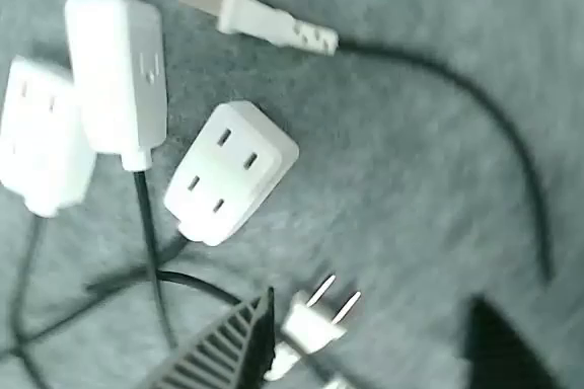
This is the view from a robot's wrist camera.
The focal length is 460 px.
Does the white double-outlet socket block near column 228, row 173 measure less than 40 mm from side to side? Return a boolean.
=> True
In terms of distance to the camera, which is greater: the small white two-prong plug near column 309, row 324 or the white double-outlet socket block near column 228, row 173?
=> My answer is the small white two-prong plug.
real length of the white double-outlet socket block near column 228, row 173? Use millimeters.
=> That's around 51 mm.
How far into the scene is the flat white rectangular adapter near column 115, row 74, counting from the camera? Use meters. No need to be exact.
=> About 0.15 m.
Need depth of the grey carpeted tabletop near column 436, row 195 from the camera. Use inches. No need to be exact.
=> I'd estimate 6 in.
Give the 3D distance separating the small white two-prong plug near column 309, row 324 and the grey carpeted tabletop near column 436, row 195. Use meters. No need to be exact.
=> It's about 0.07 m.
